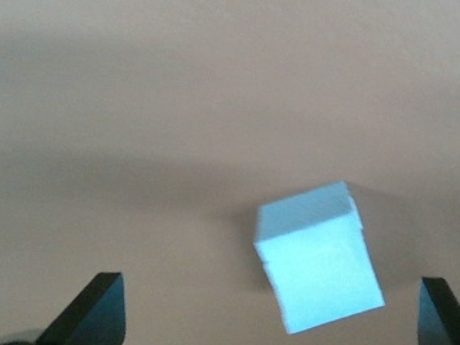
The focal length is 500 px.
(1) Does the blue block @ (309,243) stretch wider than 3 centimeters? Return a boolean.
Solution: True
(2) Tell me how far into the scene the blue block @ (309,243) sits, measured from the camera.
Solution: 270 millimeters
